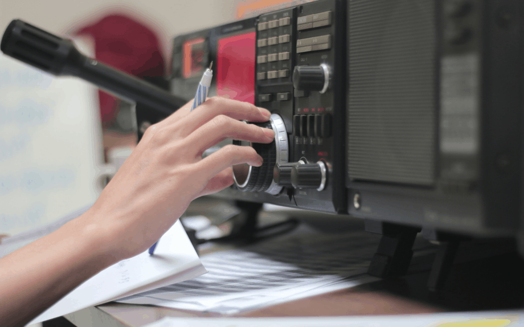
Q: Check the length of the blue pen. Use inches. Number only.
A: 5.6
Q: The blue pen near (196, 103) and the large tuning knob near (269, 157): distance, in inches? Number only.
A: 2.6
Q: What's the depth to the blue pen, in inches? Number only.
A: 17.8
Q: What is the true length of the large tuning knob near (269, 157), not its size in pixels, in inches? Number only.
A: 2.2
